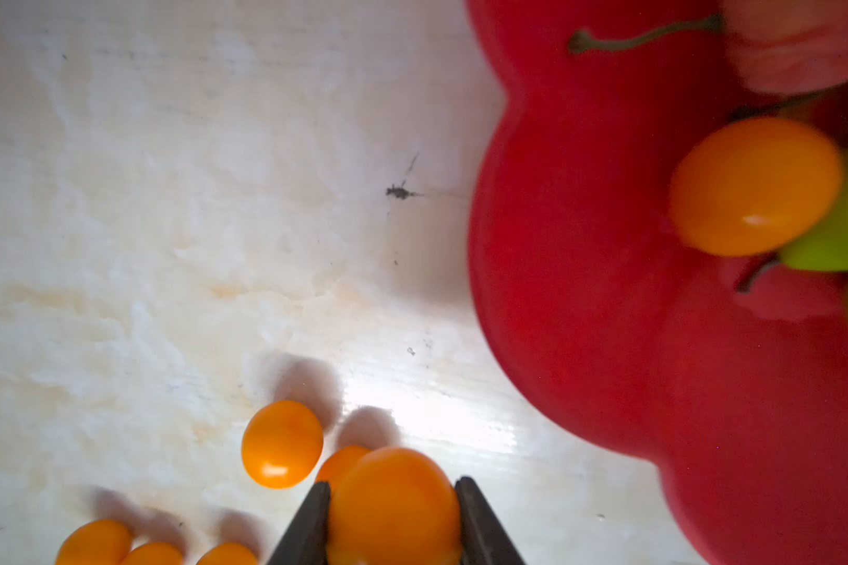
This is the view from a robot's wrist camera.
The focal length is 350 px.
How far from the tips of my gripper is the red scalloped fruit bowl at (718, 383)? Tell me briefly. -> The red scalloped fruit bowl at (718, 383) is located 4.0 in from the end effector's fingertips.
